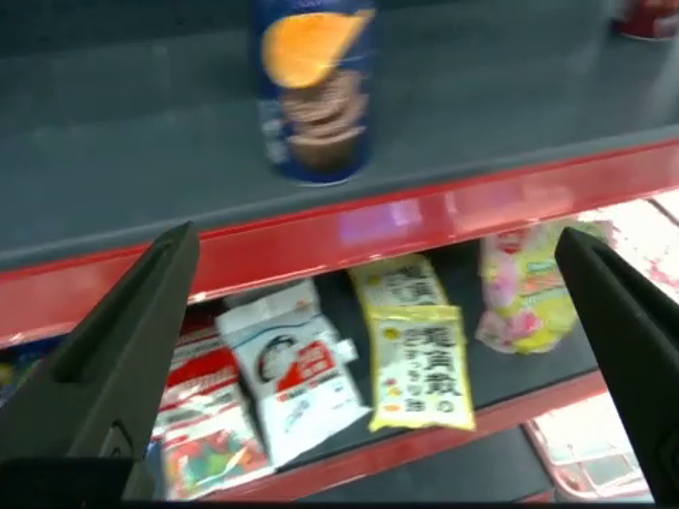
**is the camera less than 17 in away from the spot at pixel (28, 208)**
Yes

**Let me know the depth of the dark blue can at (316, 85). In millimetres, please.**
237

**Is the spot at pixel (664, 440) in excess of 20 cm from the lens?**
No

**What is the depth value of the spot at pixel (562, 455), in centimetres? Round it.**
92

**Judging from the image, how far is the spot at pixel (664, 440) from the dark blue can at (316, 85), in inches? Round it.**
8

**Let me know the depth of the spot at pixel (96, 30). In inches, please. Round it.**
17

